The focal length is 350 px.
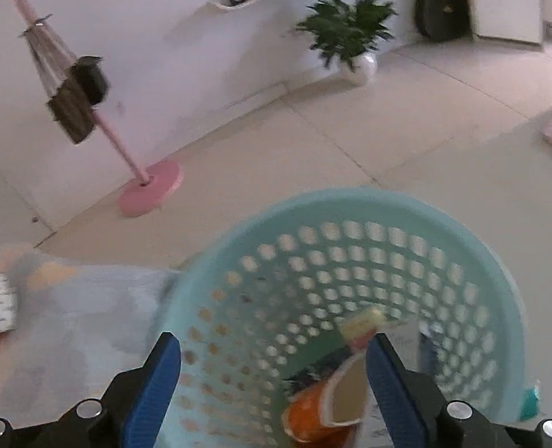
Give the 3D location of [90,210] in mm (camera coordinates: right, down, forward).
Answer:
(-1042, -97, 1779)

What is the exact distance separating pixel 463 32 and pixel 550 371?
86.32 inches

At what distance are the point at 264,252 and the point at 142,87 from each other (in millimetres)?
1557

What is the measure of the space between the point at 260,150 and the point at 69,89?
88.1cm

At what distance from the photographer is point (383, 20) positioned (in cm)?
137.6

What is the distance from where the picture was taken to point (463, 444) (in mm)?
56

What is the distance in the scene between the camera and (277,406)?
1.172 ft

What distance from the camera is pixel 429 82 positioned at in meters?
1.53

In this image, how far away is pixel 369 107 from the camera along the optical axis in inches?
59.78

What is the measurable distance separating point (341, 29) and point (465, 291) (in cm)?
151.4

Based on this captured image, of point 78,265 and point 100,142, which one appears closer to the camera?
point 78,265

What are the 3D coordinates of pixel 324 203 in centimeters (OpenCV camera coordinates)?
(4.1, -1.8, 29.2)

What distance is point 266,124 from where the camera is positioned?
1679 millimetres

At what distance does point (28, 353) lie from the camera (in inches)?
7.48

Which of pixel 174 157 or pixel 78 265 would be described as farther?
pixel 174 157

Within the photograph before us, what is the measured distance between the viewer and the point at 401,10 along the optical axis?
1700mm

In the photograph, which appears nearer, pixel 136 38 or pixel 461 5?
pixel 136 38

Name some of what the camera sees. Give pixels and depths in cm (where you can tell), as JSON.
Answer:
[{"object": "pale teal basket", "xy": [475, 274], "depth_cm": 21.3}, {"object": "orange paper cup", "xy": [317, 421]}]
